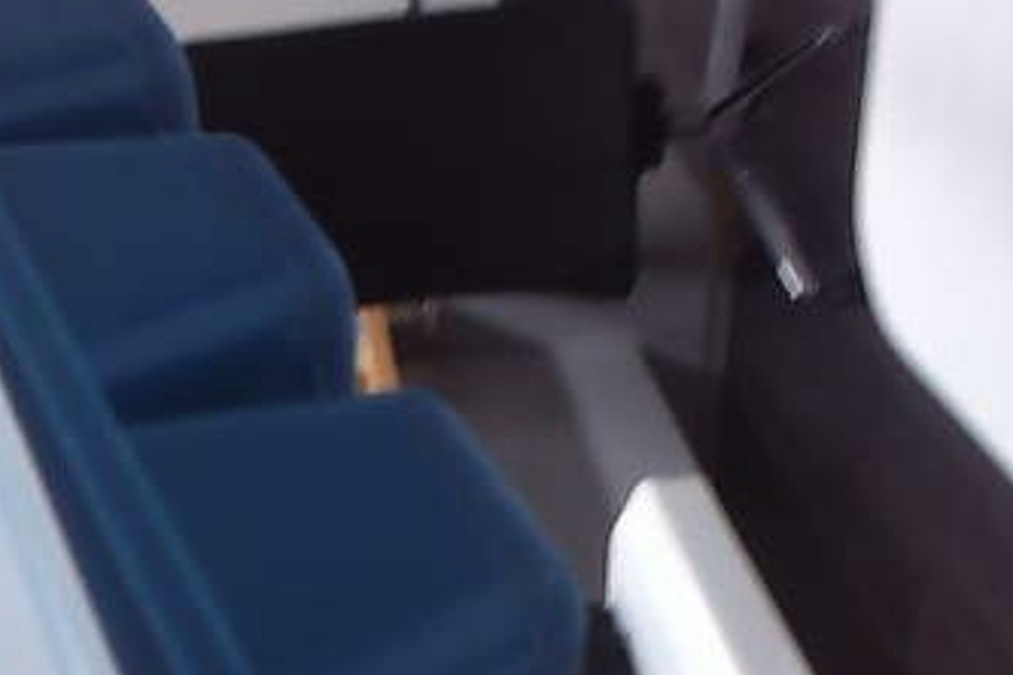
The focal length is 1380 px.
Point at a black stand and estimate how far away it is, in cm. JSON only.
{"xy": [436, 141], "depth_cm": 171.5}
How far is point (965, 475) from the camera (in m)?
1.619
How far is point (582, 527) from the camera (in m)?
2.146
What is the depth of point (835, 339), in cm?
193.4
